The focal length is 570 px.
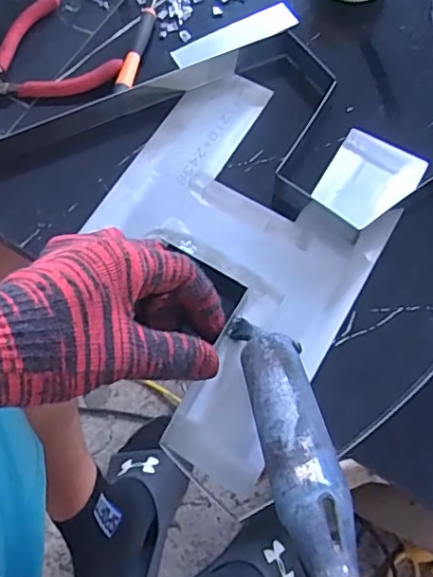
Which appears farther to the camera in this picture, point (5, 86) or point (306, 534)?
point (5, 86)

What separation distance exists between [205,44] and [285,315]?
0.23 metres

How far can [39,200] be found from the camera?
40.5 cm

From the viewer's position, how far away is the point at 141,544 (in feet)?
2.52

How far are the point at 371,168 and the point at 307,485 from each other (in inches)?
9.20

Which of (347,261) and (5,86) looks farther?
(5,86)

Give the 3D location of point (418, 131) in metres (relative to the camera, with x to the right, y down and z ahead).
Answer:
(0.144, -0.113, 0.404)

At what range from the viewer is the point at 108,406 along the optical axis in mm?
932

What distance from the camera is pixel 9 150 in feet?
1.31

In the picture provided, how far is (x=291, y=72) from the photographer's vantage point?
1.431 ft

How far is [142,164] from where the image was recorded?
15.94 inches

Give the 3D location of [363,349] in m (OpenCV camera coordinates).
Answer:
(0.089, 0.036, 0.359)

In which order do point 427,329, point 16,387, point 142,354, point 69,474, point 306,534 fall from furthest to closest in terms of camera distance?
point 69,474
point 427,329
point 142,354
point 16,387
point 306,534

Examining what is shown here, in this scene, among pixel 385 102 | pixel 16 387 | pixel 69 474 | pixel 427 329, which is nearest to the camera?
pixel 16 387

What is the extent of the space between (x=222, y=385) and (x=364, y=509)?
1.654 feet

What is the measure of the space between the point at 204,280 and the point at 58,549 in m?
0.70

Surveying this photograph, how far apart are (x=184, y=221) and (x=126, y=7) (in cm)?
20.3

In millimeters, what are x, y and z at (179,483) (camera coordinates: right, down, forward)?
(-53, 271, 842)

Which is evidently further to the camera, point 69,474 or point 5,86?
point 69,474

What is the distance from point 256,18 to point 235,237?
0.19m

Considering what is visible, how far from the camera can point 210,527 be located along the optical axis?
2.873 ft

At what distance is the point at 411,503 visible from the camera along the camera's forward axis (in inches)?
29.88

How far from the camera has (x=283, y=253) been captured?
14.87 inches
